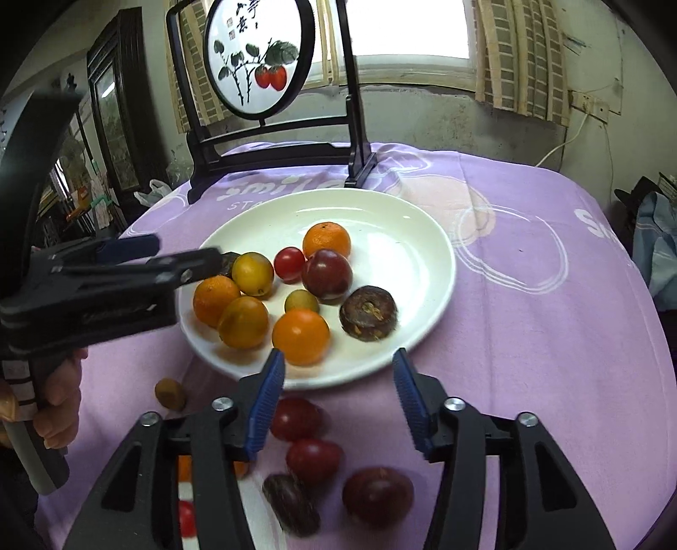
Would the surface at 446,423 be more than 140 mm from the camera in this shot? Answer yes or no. No
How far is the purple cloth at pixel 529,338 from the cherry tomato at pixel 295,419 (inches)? Approx. 7.3 in
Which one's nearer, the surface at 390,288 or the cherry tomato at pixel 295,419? The cherry tomato at pixel 295,419
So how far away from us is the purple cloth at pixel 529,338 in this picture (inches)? Approx. 6.6 in
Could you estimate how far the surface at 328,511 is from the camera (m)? Approx. 0.113 m
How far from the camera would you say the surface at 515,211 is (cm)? Approx. 27.7 cm
